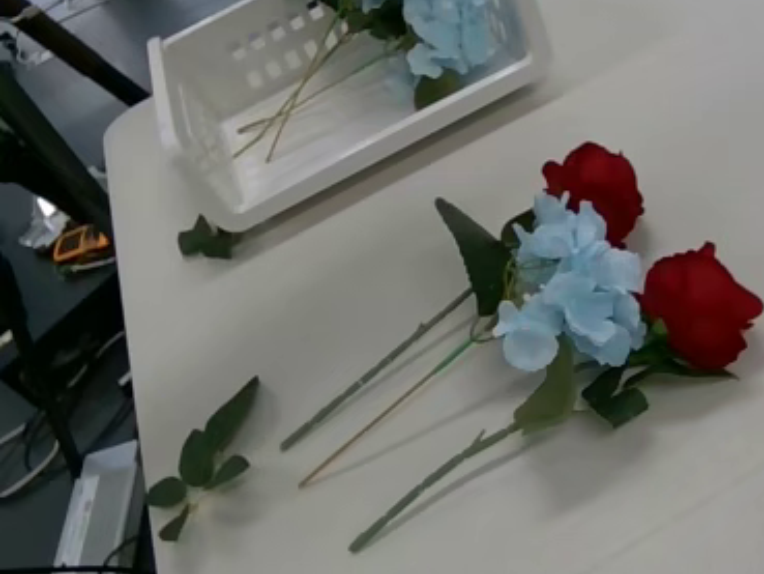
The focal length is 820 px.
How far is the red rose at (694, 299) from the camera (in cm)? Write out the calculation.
Physical span ≈ 7.9 cm
Edge pixels: (660, 259), (740, 352)
Span in the image = √((740 − 660)² + (352 − 259)²) = 123 px
Depth = focal length × physical span / span in the image = 820 × 7.9 / 123 = 52.7 cm
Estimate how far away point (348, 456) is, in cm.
58.7
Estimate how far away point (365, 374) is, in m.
0.631
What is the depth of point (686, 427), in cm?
51.8
